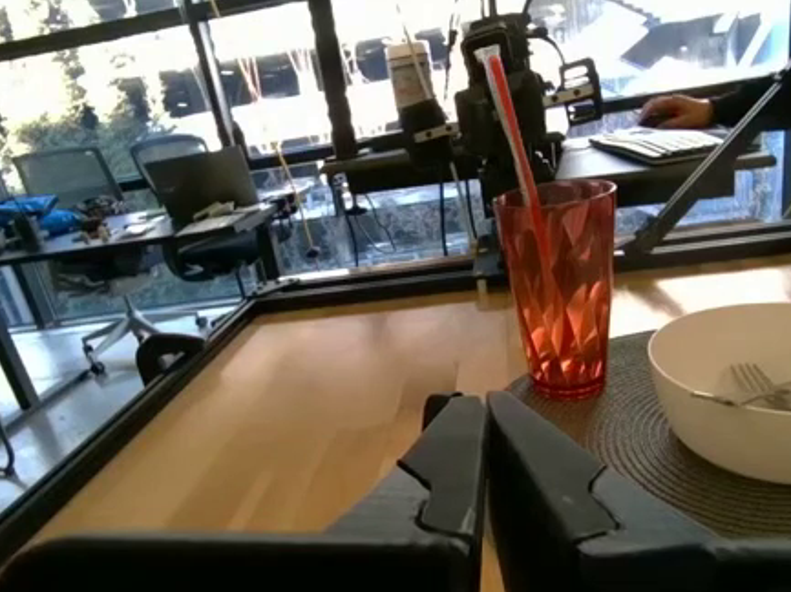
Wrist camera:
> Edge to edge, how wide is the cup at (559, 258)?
7.5 centimetres
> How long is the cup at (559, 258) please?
17.2 centimetres
